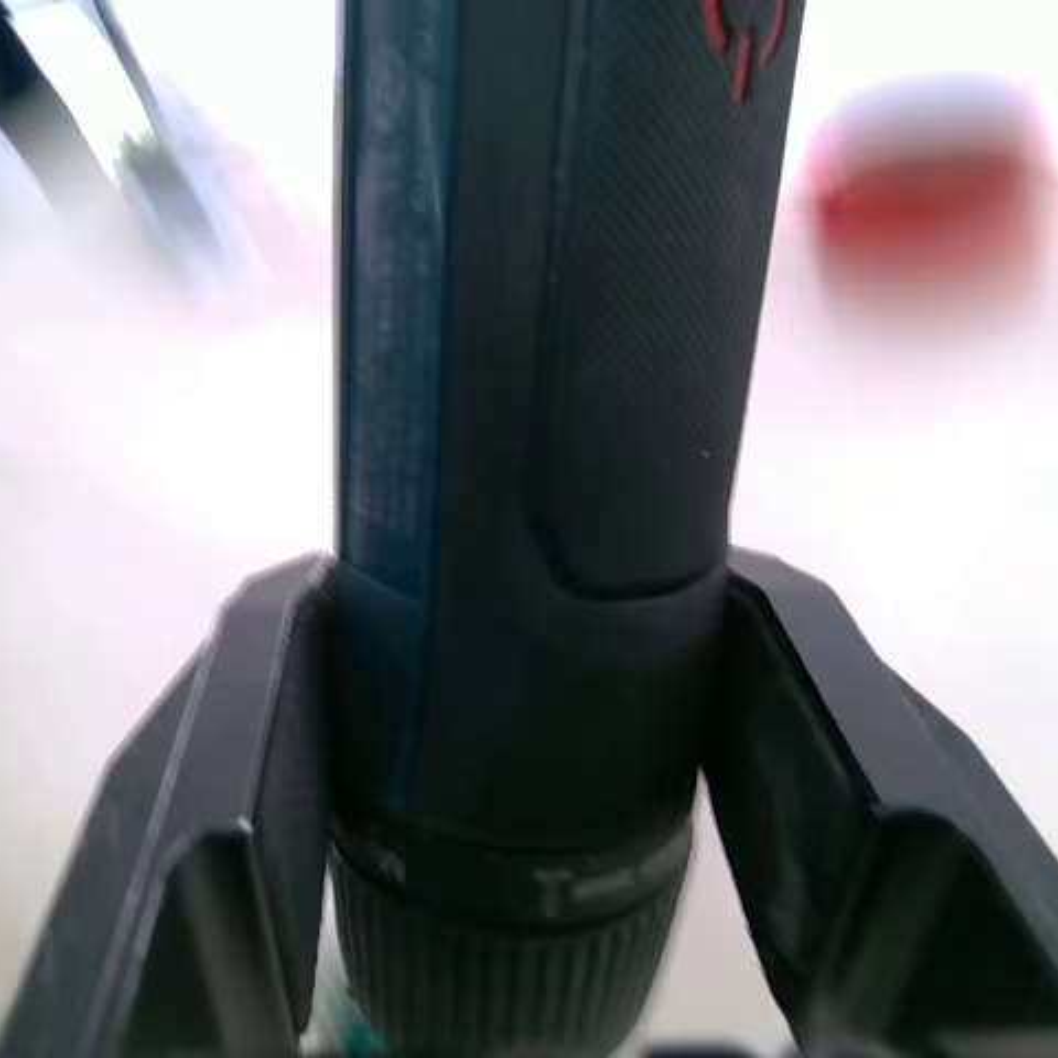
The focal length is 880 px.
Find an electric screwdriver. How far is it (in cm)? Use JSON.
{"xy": [560, 164], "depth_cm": 5.9}
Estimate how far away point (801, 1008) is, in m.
0.07
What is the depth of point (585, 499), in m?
0.07
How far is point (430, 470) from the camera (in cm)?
6.7
